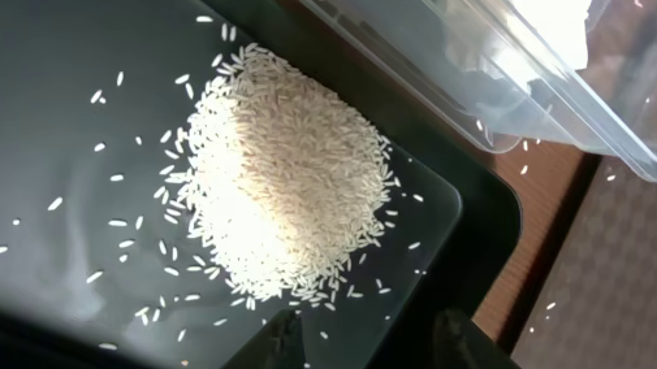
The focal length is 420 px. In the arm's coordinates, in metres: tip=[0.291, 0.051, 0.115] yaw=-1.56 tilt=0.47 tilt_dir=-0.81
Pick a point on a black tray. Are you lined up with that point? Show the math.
Black tray: pixel (70, 16)
Going straight down, the gripper lands at: (277, 216)
Offset right in the picture ≈ -0.081 m
Offset up in the picture ≈ 0.088 m
Picture right, in the arm's axes = (cos(yaw), sin(yaw)) = (cos(-1.56), sin(-1.56)) = (0.011, -1.000)
Picture up, in the arm's axes = (-sin(yaw), cos(yaw)) = (1.000, 0.011)
Move = offset right × picture right + offset up × picture up = -0.081 × (0.011, -1.000) + 0.088 × (1.000, 0.011) = (0.087, 0.082) m
Goal = tip + move = (0.291, 0.051) + (0.087, 0.082) = (0.378, 0.133) m
Length of the move = √(0.087² + 0.082²) = 0.120 m
Lined up (within 0.02 m)? 0.120 ≥ 0.02, so no
